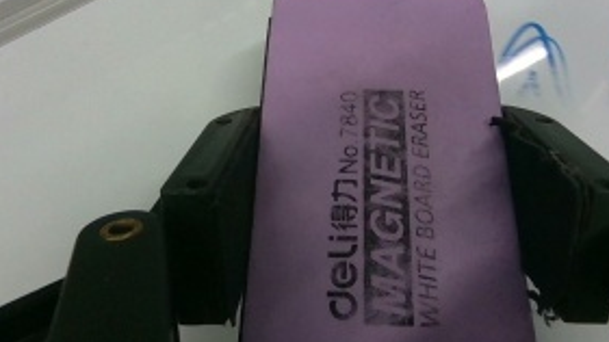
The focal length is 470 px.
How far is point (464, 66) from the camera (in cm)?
9.4
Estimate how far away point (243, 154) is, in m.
0.080
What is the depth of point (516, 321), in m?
0.074
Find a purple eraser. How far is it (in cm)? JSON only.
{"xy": [386, 299], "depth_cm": 7.5}
